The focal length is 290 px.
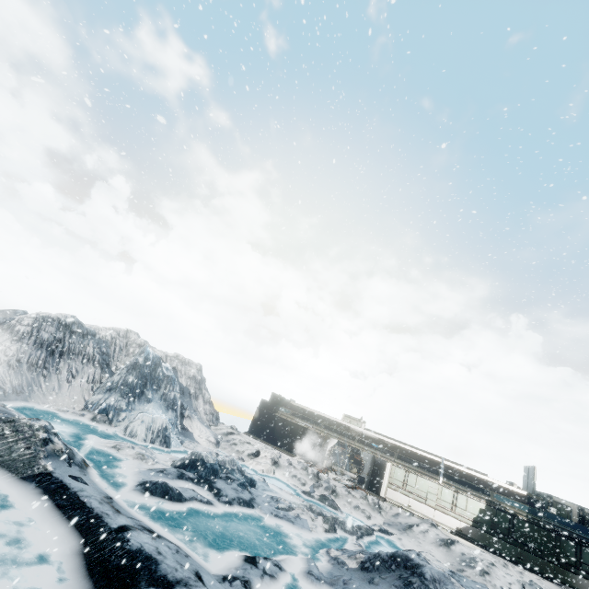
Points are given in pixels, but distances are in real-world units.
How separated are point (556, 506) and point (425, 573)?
19546 millimetres

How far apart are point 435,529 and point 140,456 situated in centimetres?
2004

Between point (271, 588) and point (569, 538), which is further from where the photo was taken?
point (569, 538)

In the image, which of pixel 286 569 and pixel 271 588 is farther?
pixel 286 569

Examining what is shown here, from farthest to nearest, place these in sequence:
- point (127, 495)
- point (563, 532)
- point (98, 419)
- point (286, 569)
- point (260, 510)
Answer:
point (563, 532) > point (98, 419) > point (260, 510) > point (127, 495) > point (286, 569)

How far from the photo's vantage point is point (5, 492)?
27.5 feet

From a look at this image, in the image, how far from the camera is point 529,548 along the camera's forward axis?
2012 cm

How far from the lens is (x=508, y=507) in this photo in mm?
21812

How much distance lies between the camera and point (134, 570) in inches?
268

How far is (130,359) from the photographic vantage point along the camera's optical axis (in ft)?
84.9

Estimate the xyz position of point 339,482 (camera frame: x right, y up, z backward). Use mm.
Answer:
(3680, -15517, -24281)

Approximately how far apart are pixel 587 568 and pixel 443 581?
1744 cm

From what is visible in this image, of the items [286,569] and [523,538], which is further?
[523,538]

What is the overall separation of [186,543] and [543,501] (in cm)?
2782

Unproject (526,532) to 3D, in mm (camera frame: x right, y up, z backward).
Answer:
(16200, -16585, -20531)

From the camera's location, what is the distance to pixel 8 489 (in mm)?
8531

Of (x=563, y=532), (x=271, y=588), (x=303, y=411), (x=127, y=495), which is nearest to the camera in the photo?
(x=271, y=588)

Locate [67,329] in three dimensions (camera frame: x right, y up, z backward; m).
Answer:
(-16.41, -2.50, -21.30)

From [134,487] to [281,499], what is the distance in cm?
819

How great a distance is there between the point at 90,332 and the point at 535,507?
121 ft

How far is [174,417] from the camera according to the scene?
2281cm

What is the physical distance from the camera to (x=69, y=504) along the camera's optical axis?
336 inches

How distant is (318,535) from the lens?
1423 centimetres
